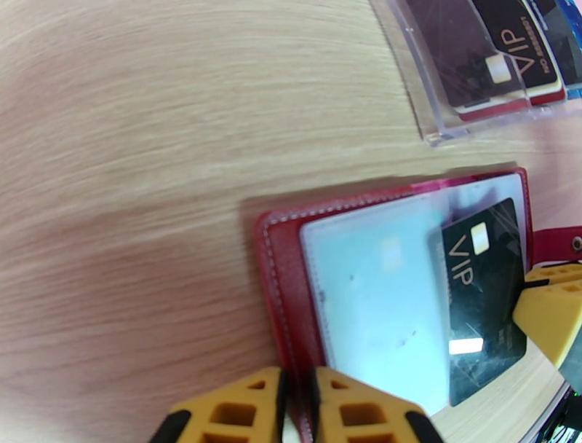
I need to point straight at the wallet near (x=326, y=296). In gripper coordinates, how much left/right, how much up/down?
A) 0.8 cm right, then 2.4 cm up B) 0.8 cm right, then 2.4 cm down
A
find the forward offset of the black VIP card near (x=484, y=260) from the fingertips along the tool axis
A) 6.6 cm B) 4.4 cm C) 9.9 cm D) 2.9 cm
D
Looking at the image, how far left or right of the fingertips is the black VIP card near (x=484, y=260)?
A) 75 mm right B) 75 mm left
A
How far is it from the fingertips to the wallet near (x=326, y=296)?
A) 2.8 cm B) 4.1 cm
A
